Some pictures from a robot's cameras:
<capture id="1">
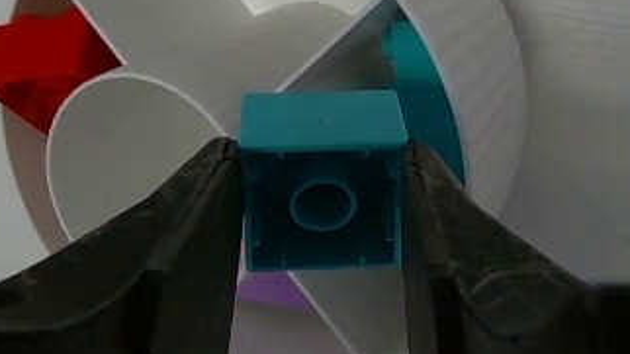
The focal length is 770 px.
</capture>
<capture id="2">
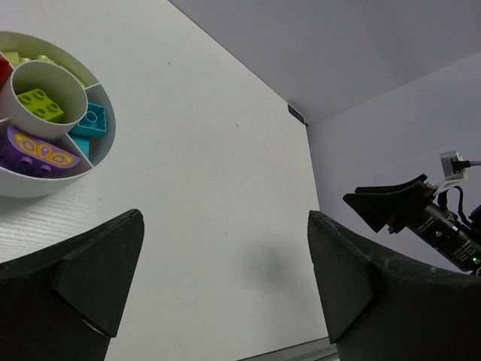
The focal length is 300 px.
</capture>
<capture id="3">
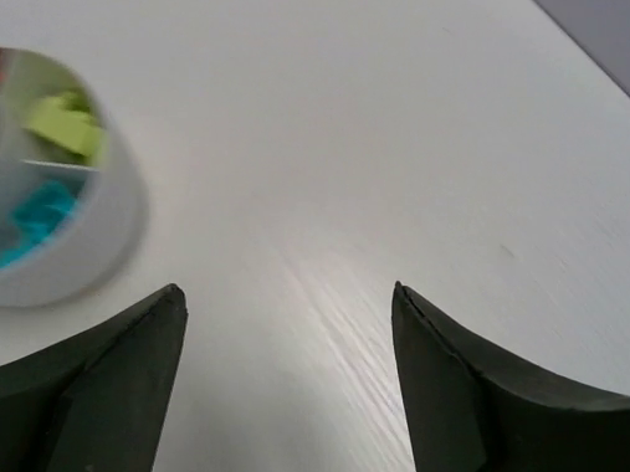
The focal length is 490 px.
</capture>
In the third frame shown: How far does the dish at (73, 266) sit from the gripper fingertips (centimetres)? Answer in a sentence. The fingertips are 21.8cm from the dish at (73, 266).
